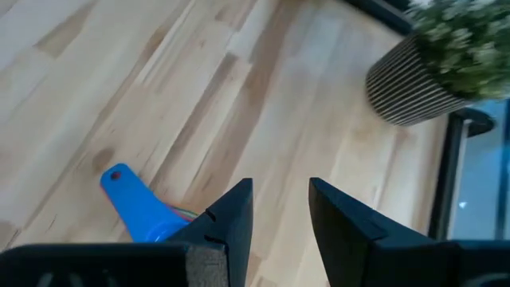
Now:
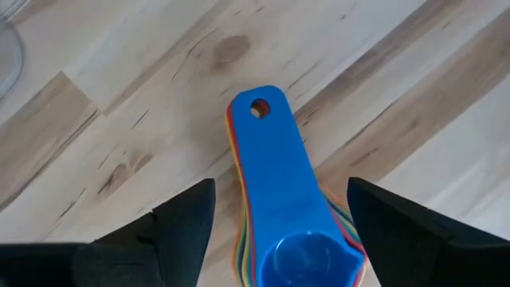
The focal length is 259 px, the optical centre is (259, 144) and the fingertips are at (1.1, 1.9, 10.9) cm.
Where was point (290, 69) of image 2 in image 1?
[142, 155]
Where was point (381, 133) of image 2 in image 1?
[211, 165]
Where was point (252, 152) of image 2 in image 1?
[119, 198]
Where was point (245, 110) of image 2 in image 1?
[108, 180]
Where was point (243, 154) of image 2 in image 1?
[114, 201]
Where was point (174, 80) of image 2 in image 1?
[69, 188]
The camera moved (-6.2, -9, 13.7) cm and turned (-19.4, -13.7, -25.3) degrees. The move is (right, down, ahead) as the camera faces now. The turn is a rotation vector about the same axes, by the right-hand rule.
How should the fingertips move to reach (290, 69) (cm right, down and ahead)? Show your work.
Same point in image 1: (142, 155)
Lens distortion: small
Corrected for the turn = (142, 155) rotated by (19.4, 13.7, 25.3) degrees = (229, 31)
Disparity in x = 229 - 290 = -61 px
Pixels from centre = 229 - 259 = -30 px
Depth = (focal length * move right - pixels from centre * move ahead) / disparity = (259 * (-6.2) - (-30) * 13.7) / (-61) = (-1605.8 - (-411)) / (-61) = -1194.8 / (-61) = 19.6 cm
Right of the camera = (x - centre x) * depth / focal length = (290 - 259) * 19.6 / 259 = 2.3 cm
Down from the camera = (y - centre y) * depth / focal length = (69 - 144) * 19.6 / 259 = -5.7 cm
Offset = (right, down, depth) - fingertips = (2.3, -5.7, 19.6) - (1.1, 1.9, 10.9) = (1.2, -7.6, 8.7) cm
Would the fingertips close on that exact spot? no
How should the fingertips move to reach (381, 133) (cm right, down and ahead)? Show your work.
Same point in image 1: (211, 165)
Lens distortion: small
Corrected for the turn = (211, 165) rotated by (19.4, 13.7, 25.3) degrees = (287, 69)
Disparity in x = 287 - 381 = -94 px
Pixels from centre = 287 - 259 = 28 px
Depth = (focal length * move right - pixels from centre * move ahead) / disparity = (259 * (-6.2) - 28 * 13.7) / (-94) = (-1605.8 - 383.6) / (-94) = -1989.4 / (-94) = 21.2 cm
Right of the camera = (x - centre x) * depth / focal length = (381 - 259) * 21.2 / 259 = 10.0 cm
Down from the camera = (y - centre y) * depth / focal length = (133 - 144) * 21.2 / 259 = -0.9 cm
Offset = (right, down, depth) - fingertips = (10.0, -0.9, 21.2) - (1.1, 1.9, 10.9) = (8.9, -2.8, 10.3) cm
Would the fingertips close on that exact spot? no
